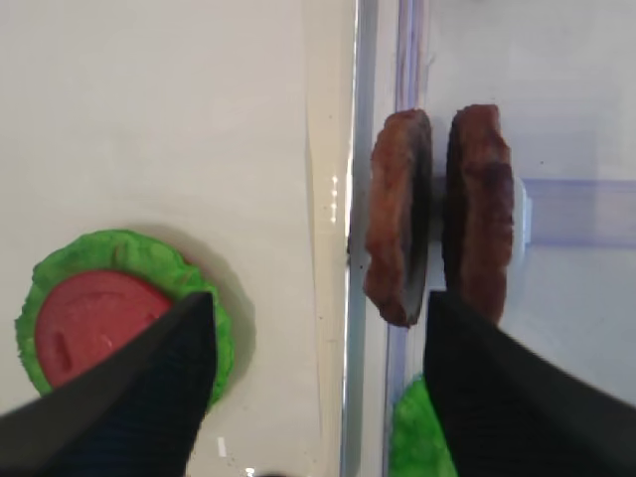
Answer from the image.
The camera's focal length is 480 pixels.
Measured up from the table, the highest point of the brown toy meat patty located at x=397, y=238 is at 0.089 m.
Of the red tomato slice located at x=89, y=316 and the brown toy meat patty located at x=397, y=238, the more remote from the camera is the red tomato slice.
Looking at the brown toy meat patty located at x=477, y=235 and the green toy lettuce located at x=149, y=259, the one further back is the green toy lettuce.
